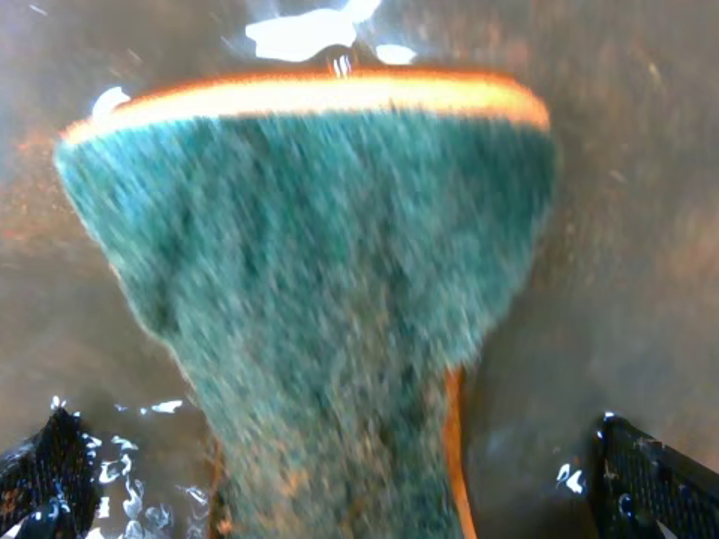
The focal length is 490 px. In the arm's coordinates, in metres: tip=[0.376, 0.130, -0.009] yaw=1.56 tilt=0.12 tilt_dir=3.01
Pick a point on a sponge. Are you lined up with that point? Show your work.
Sponge: at (309, 270)
Spot straight below the gripper: (336, 443)
Gap right in the picture ≈ -0.004 m
Gap up in the picture ≈ 0.041 m
Picture right, in the arm's axes = (cos(yaw), sin(yaw)) = (cos(1.56), sin(1.56)) = (0.011, 1.000)
Picture up, in the arm's axes = (-sin(yaw), cos(yaw)) = (-1.000, 0.011)
Move = gap right · picture right + gap up · picture up = -0.004 · (0.011, 1.000) + 0.041 · (-1.000, 0.011) = (-0.041, -0.004) m
Target = tip + move = (0.376, 0.130) + (-0.041, -0.004) = (0.335, 0.126) m
Distance to move = √((-0.041)² + (-0.004)²) = 0.041 m
Lined up (within 0.02 m)? 0.041 ≥ 0.02, so no
